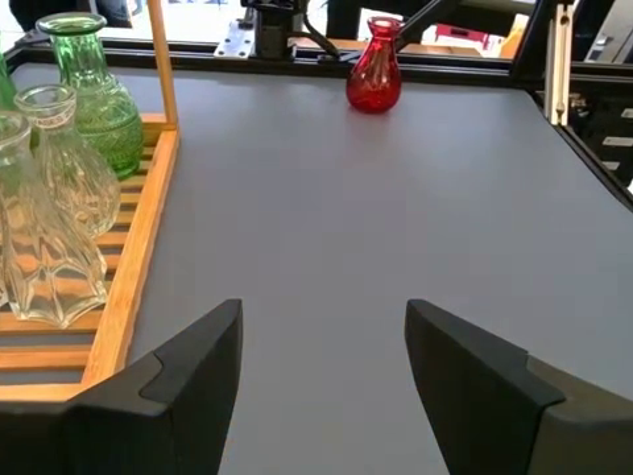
**Farther one, the spot at pixel (x=551, y=391) or the spot at pixel (x=511, y=251)? Reply in plain English.**
The more distant is the spot at pixel (x=511, y=251).

**Farther one, the spot at pixel (x=500, y=219) or the spot at pixel (x=207, y=304)? Reply in plain English.**
The more distant is the spot at pixel (x=500, y=219).

**Farther one, the spot at pixel (x=392, y=166) or the spot at pixel (x=331, y=389)? Reply in plain English.**
The more distant is the spot at pixel (x=392, y=166).

**Please report the distance between the lens and the spot at pixel (x=369, y=203). Reply in plain English.**
400 millimeters, roughly.

